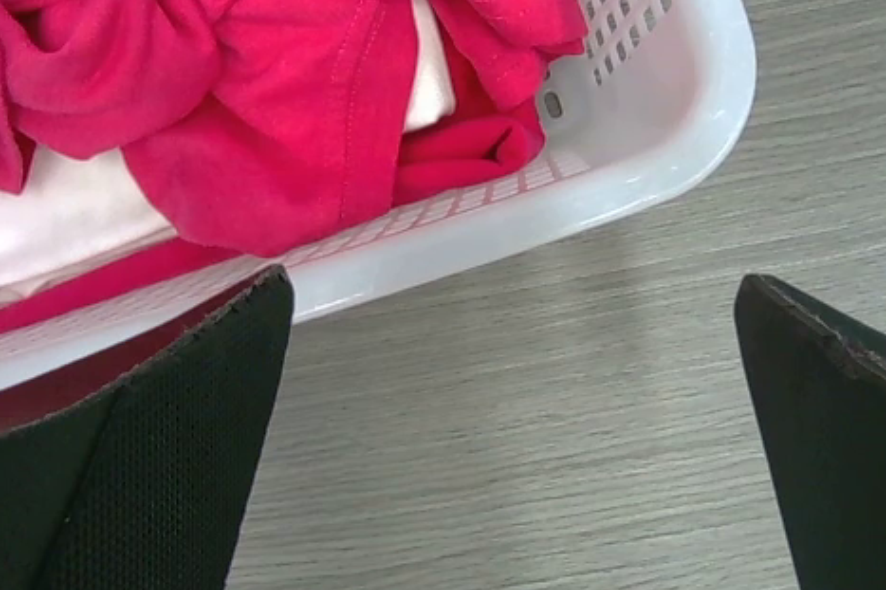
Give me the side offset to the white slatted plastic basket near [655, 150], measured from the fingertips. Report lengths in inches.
Right: 1.3 in
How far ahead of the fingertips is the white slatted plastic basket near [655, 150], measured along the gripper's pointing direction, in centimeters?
4.7 cm
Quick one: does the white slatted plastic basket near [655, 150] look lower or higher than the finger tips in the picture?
Higher
